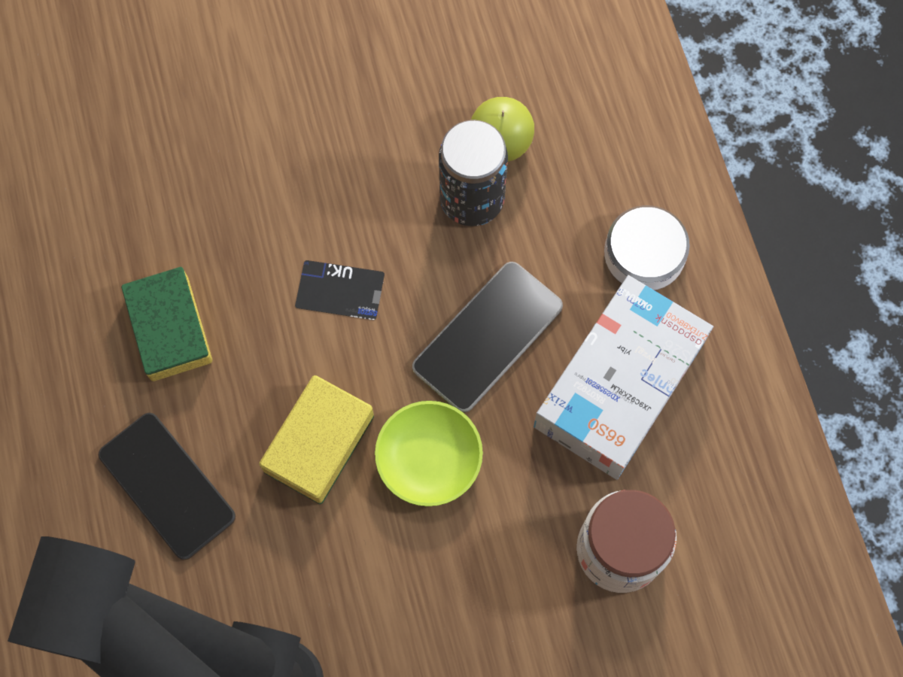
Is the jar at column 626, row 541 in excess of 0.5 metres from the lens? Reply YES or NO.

YES

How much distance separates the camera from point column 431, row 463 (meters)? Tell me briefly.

Close to 1.36 metres.

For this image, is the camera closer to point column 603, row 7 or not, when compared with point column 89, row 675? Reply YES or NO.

NO

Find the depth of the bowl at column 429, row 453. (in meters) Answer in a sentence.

It's about 1.37 metres away.

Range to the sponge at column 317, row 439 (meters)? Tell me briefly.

1.34 metres, roughly.

